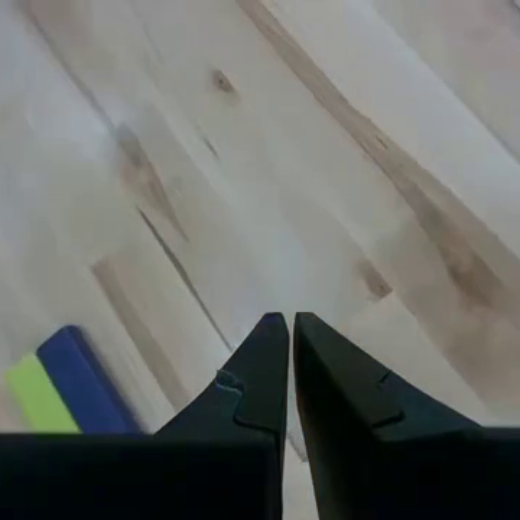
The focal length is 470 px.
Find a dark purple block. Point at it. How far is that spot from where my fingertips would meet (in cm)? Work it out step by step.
Where the fingertips would meet: pixel (298, 337), depth ≈ 10.9 cm
Dark purple block: pixel (103, 416), depth ≈ 24.8 cm
Forward = object depth - fingertip depth = 24.8 - 10.9 = 13.9 cm
Right of the fingertips ≈ -9.0 cm
Down from the fingertips ≈ 6.6 cm
Distance = sqrt(forward^2 + right^2 + down^2) = sqrt(13.9^2 + (-9.0)^2 + 6.6^2) = 17.8 cm
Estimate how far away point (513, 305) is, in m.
0.225
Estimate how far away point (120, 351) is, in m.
0.266
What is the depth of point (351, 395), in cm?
6.8
